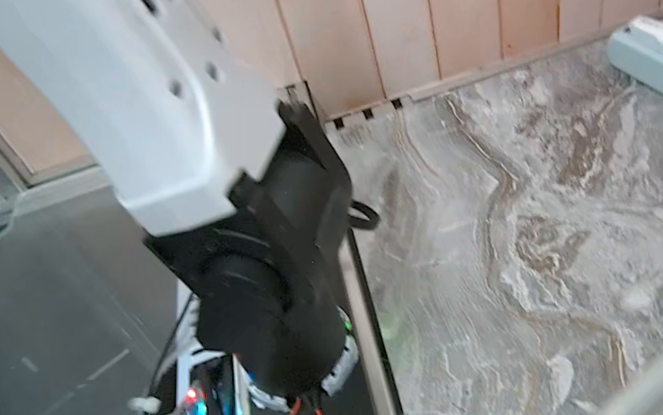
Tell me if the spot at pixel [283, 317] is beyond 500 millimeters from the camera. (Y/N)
N
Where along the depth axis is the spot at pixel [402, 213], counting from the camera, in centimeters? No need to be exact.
Roughly 42 centimeters from the viewpoint.
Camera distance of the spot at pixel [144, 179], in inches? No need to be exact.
About 9 inches from the camera.
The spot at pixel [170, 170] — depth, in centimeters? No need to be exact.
The depth is 21 centimeters.
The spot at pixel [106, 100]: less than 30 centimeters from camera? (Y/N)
Y
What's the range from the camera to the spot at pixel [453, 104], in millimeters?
Somewhere near 499 millimeters.
